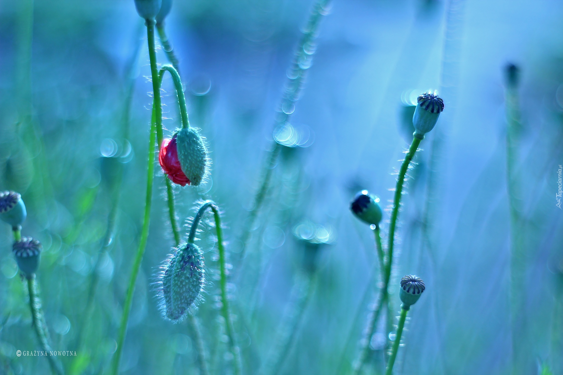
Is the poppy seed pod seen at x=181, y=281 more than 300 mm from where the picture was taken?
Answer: No
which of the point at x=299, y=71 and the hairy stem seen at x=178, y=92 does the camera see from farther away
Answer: point at x=299, y=71
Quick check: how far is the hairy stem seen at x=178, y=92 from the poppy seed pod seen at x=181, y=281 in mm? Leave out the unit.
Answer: 52
